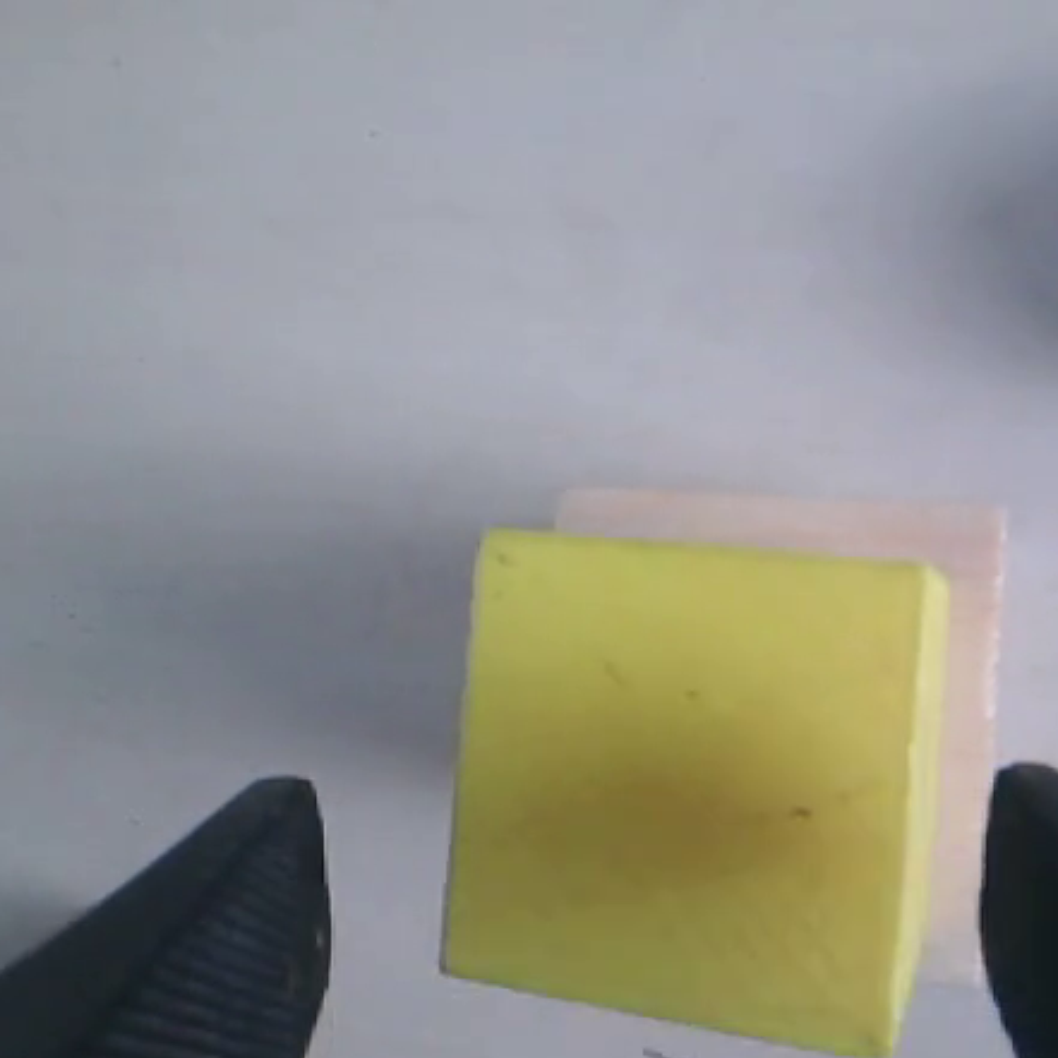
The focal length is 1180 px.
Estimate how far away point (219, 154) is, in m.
0.347
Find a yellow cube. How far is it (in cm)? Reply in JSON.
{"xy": [704, 725], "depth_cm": 14.9}
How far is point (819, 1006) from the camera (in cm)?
14.3
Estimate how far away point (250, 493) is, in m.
0.338
